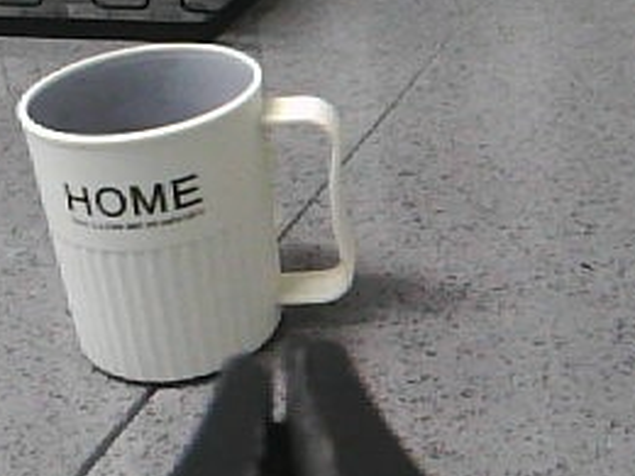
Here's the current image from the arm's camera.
### Under 88 centimetres from the camera, the point at [545, 145]?
yes

### camera distance: the point at [587, 423] less than the point at [560, 1]?
yes

### Which is closest to the camera between the point at [208, 467] and the point at [575, 330]?
the point at [208, 467]

